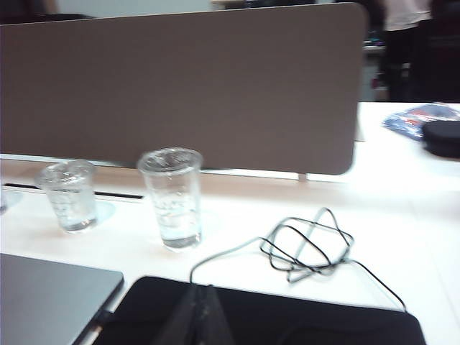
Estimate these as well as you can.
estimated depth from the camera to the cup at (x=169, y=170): 0.460 metres
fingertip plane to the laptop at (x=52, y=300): 0.202 metres
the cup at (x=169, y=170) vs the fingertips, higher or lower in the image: higher
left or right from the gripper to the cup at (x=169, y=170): left
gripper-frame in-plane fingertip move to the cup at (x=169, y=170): left: 0.088 metres, down: 0.158 metres
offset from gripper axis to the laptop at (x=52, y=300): left: 0.226 metres, down: 0.275 metres
